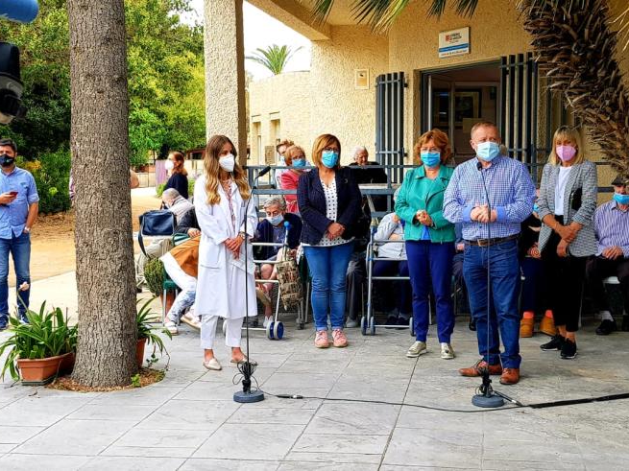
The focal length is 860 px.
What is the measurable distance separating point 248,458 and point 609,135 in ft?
12.4

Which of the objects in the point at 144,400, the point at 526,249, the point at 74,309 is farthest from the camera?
the point at 74,309

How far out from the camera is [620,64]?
11745 mm

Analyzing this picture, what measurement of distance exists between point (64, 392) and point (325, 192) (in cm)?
302

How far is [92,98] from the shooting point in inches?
256

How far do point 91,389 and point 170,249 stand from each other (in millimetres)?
3153

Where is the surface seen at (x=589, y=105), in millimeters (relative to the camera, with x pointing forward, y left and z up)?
(6618, -2131, 1013)

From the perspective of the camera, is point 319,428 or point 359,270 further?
point 359,270

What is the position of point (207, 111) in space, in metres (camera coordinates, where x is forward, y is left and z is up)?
(10.74, 1.34, 1.55)

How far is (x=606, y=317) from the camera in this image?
337 inches

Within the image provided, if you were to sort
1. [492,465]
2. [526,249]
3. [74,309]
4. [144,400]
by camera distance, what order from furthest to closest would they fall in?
[74,309] → [526,249] → [144,400] → [492,465]

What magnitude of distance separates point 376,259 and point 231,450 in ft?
14.4

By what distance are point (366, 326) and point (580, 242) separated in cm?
226

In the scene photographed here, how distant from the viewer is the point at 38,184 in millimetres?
26405

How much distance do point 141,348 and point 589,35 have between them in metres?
4.33

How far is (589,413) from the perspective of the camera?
225 inches

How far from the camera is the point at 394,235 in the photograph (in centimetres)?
918

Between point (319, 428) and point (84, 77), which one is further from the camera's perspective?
point (84, 77)

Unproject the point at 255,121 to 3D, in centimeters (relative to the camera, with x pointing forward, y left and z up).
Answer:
(3450, 236, 460)

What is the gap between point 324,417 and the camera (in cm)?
573

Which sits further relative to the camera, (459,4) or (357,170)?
(357,170)

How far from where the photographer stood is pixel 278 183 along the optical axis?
11.0m

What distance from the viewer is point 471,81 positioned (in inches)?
627
